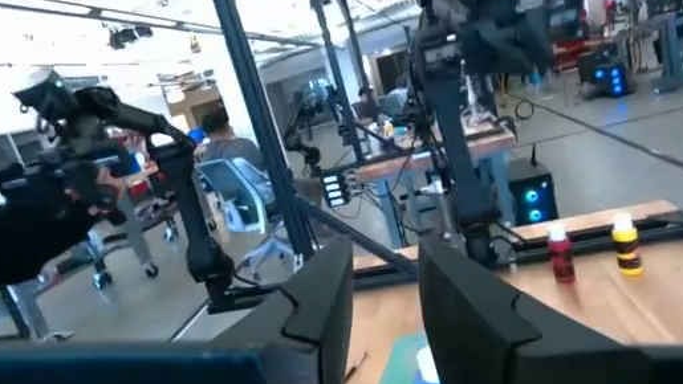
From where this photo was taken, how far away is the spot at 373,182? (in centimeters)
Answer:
around 218.9 centimeters
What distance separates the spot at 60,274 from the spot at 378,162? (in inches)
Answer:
around 121.5 inches
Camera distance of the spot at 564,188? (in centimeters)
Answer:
around 335.6 centimeters
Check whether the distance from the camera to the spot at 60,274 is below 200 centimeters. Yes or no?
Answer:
no
